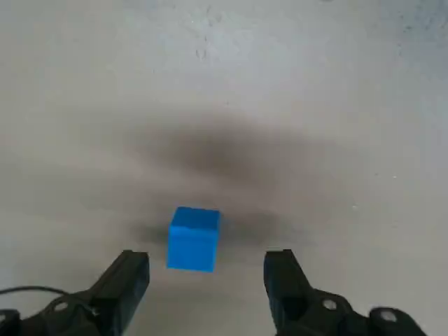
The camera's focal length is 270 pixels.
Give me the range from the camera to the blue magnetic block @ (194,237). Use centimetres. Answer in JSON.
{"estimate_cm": 18.5}
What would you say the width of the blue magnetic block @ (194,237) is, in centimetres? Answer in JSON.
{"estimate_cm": 3.4}
